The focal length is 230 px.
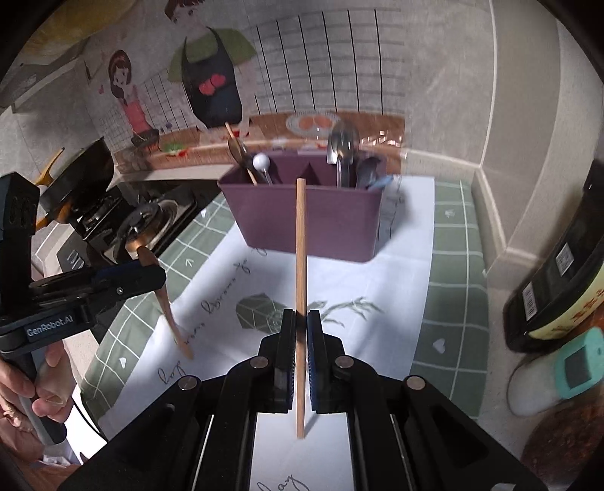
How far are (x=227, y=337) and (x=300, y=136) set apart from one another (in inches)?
14.97

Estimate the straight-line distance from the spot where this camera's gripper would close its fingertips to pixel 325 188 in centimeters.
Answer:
13.2

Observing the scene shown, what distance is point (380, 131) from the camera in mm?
342

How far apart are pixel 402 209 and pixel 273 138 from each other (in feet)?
0.989

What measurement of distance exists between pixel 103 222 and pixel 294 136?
1.995 feet

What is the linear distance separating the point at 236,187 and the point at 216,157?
0.370 metres

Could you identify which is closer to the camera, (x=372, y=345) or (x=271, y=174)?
(x=372, y=345)

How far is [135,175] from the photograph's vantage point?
71.4 centimetres

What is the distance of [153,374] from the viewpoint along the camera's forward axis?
0.219 meters

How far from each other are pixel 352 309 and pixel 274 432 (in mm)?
151

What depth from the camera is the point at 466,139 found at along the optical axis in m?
0.275

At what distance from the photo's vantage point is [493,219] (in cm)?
22.0

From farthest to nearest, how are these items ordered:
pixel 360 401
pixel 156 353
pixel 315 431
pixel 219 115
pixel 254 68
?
pixel 219 115 > pixel 254 68 > pixel 156 353 > pixel 315 431 > pixel 360 401

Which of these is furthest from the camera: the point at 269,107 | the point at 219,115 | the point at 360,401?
the point at 219,115

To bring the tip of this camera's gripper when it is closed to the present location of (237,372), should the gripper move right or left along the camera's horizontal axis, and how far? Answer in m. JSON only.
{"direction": "left", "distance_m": 0.024}

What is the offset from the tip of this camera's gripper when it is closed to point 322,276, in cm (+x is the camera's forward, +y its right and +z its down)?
(14.9, 2.5, -1.3)

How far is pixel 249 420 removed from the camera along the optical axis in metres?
0.055

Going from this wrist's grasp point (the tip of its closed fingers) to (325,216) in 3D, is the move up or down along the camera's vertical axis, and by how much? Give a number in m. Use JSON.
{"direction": "up", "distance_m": 0.078}

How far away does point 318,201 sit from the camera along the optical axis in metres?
0.226

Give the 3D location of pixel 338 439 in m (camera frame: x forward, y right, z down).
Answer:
(0.157, 0.033, 0.162)

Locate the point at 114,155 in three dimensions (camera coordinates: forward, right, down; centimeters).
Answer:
(74.5, -87.5, -47.6)

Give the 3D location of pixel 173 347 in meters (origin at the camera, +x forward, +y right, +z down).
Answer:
(0.239, -0.156, 0.112)

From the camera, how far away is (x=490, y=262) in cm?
20.5

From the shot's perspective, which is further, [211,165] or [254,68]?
[211,165]

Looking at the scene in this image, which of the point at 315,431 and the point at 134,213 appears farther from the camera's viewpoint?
the point at 134,213

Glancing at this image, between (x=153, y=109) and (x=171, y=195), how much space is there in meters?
0.371

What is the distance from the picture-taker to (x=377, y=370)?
195 mm
